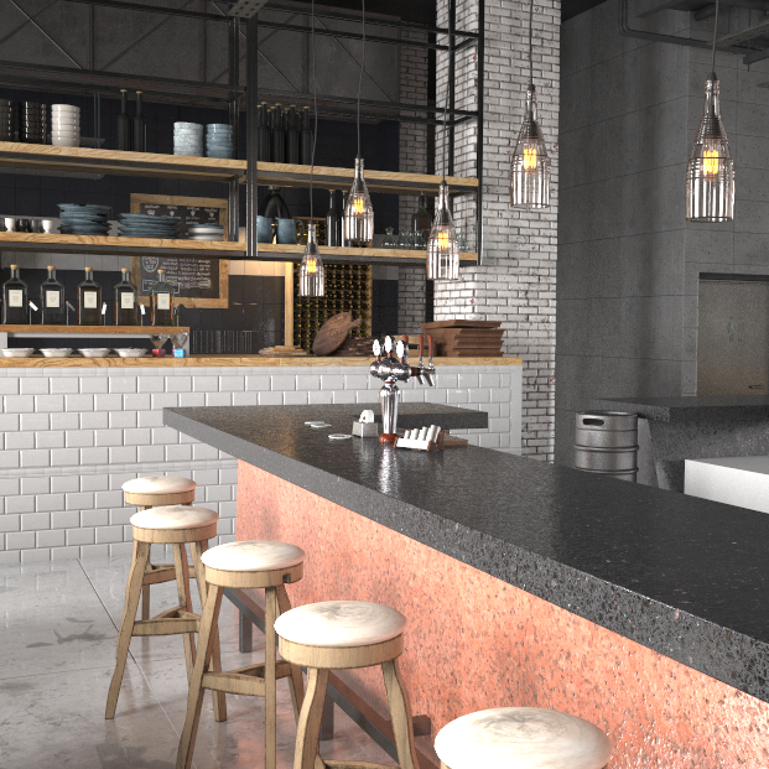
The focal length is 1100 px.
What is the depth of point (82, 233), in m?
7.87
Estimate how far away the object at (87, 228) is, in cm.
788.5
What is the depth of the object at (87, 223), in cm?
788.2
